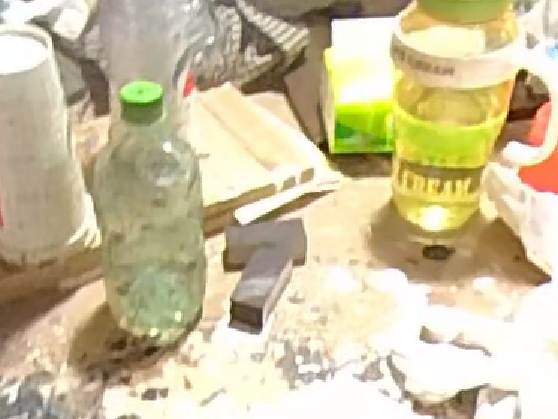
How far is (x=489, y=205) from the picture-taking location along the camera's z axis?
84.7cm

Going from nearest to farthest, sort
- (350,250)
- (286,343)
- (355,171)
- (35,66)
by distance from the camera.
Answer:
(35,66) < (286,343) < (350,250) < (355,171)

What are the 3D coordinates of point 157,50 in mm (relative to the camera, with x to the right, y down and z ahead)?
(-97, -127, 779)

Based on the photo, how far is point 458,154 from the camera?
32.25 inches

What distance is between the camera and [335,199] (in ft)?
2.889

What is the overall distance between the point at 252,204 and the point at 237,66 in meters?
0.180

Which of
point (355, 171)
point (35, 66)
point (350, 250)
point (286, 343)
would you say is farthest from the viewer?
point (355, 171)

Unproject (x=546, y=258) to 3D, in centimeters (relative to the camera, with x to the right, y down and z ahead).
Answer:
(21.1, 3.8, 77.4)

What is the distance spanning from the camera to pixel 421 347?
707 mm

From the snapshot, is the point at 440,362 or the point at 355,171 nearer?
the point at 440,362

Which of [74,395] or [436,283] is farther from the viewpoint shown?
[436,283]

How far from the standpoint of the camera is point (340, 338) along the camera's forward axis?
743 mm

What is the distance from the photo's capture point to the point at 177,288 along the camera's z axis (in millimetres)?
731

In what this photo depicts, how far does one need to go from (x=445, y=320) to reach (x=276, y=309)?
5.16 inches

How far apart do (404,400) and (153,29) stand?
34.2 cm

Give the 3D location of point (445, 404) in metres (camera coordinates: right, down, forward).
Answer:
(0.116, 0.136, 0.677)

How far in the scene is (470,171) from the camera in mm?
830

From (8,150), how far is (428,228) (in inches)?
14.51

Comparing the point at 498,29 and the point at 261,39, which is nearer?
the point at 498,29

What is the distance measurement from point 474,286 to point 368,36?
24.4cm

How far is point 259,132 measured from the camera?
2.927 ft

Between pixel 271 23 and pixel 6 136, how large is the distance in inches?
14.54

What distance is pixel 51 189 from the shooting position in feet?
2.372
